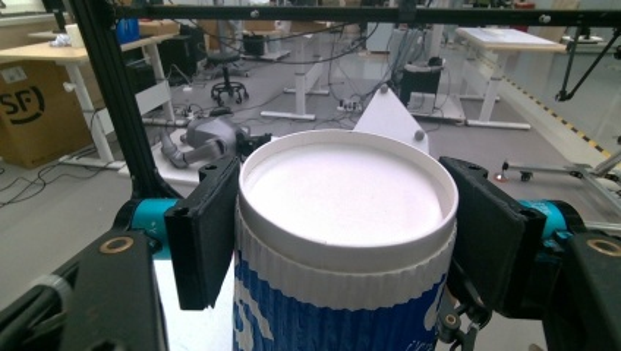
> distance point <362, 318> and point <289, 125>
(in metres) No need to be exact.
2.7 meters
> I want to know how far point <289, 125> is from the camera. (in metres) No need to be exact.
2.7 meters
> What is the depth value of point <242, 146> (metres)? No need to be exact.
2.0 meters
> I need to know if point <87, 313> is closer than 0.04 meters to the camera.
no
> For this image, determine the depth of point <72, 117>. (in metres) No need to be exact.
2.1 meters
